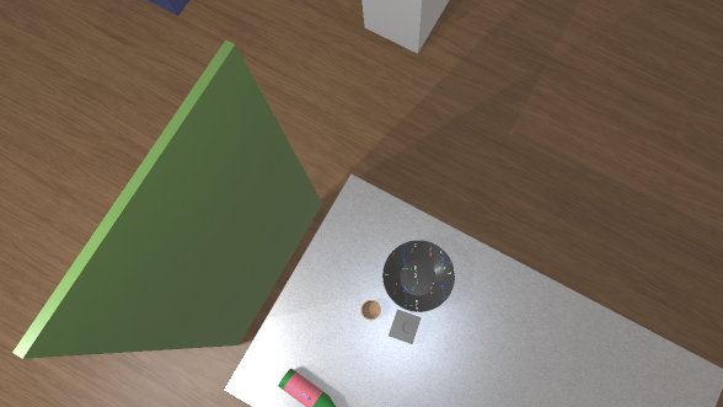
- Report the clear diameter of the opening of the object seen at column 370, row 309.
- 4.1 cm.
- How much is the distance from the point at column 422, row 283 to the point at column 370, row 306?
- 13.7 cm.
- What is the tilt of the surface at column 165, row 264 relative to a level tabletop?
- 90°.
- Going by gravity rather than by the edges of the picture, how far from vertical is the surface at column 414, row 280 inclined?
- 90°.
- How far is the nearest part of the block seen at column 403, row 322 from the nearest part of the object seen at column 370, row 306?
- 3.5 cm.
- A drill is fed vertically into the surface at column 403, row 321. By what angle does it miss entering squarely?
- 6°.
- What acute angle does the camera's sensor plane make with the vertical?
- 74°.
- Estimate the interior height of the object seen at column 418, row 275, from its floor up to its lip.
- 4.0 cm.
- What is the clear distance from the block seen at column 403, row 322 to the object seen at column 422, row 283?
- 1.3 cm.
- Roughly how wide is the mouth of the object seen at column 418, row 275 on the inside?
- 16.9 cm.
